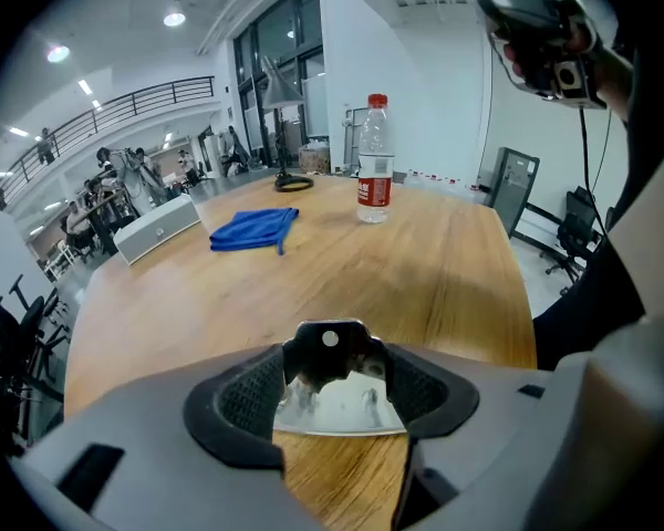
In the depth comparison of the spot at [450, 167] and the spot at [332, 328], the closer one is the spot at [332, 328].
The estimated depth of the spot at [349, 187] from the camera is fifty-four centimetres.
In this image, the depth of the spot at [447, 132] is roughly one hundred fifty-two centimetres.
Of the spot at [384, 287] and the spot at [309, 200], the more distant from the viewpoint is the spot at [309, 200].
